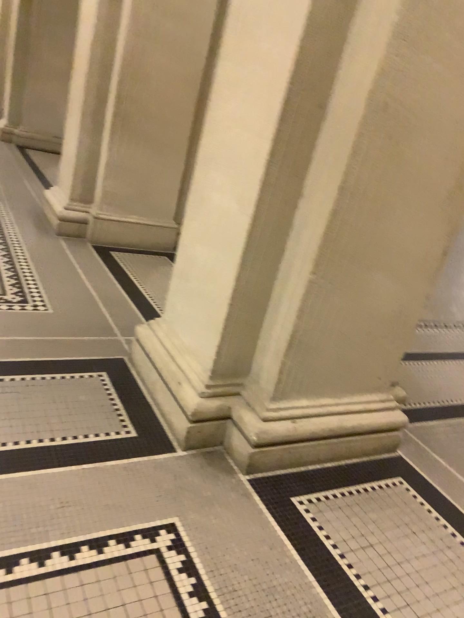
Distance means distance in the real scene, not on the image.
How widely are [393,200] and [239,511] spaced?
122 cm

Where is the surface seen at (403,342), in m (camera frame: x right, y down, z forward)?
(0.73, 0.17, 2.19)

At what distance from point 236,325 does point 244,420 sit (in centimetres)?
36

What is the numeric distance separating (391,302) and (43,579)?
1.52 metres

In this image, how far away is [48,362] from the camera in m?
2.32

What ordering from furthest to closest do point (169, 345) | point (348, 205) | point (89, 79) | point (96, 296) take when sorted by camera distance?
point (89, 79) > point (96, 296) > point (169, 345) > point (348, 205)

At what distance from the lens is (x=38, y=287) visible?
10.0 feet

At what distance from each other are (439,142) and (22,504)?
6.03 feet

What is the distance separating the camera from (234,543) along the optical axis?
1617mm

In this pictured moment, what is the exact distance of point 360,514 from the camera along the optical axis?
1.89 m

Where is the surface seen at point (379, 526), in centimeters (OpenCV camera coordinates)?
(53, 81, 185)

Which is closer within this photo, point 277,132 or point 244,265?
point 277,132

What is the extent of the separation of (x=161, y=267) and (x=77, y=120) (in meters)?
1.30

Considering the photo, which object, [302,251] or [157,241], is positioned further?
[157,241]

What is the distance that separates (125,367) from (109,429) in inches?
19.7

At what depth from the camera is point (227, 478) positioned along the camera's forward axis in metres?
1.91

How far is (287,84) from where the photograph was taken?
1651 mm

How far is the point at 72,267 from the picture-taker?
3.49 metres

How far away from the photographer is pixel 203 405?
1968 millimetres

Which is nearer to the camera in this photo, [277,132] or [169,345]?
[277,132]

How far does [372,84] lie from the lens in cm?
160

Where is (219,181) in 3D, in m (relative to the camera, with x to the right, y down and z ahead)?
(-0.04, -0.47, 1.98)

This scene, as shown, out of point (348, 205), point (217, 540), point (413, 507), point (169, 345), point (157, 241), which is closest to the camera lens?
point (217, 540)
